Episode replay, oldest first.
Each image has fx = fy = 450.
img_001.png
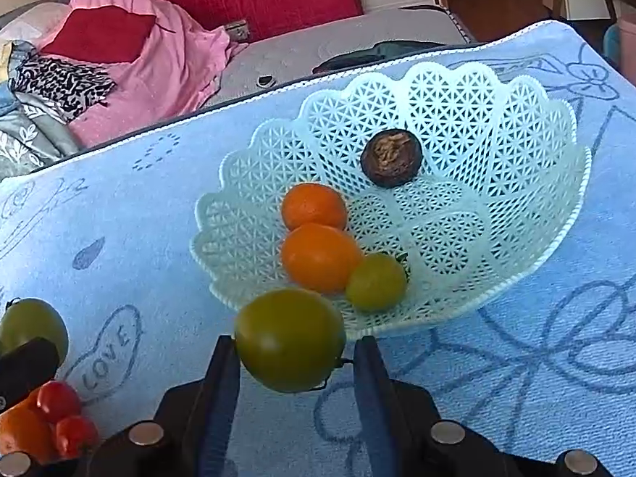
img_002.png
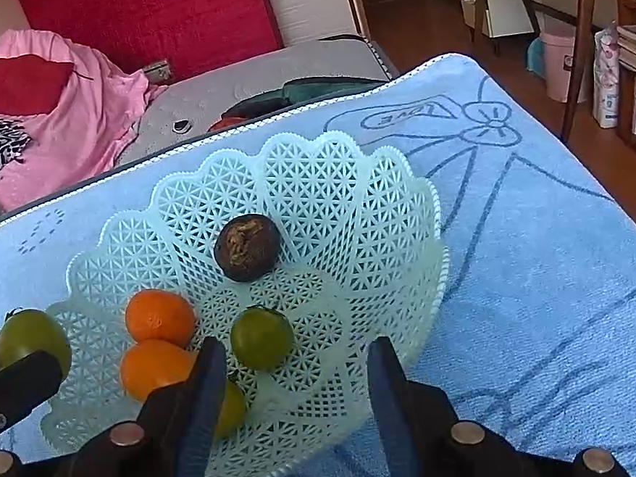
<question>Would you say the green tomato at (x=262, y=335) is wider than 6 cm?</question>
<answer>No.</answer>
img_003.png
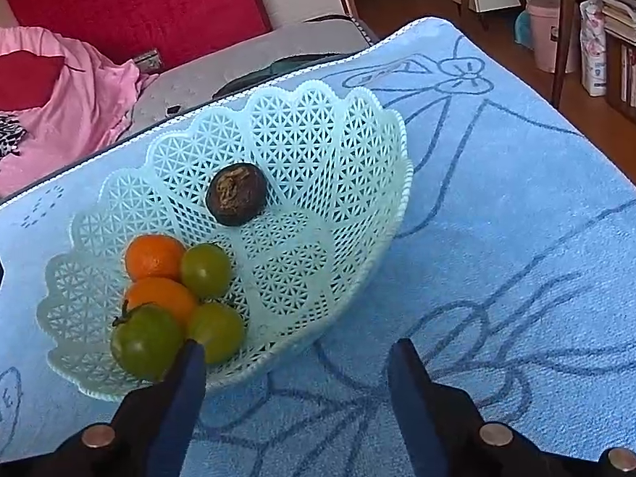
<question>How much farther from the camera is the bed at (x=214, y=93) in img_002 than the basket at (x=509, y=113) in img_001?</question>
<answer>158.9 cm.</answer>
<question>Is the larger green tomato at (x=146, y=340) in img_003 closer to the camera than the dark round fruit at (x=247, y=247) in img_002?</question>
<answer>Yes.</answer>
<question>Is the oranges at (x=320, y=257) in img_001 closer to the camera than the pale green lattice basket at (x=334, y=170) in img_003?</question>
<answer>Yes.</answer>
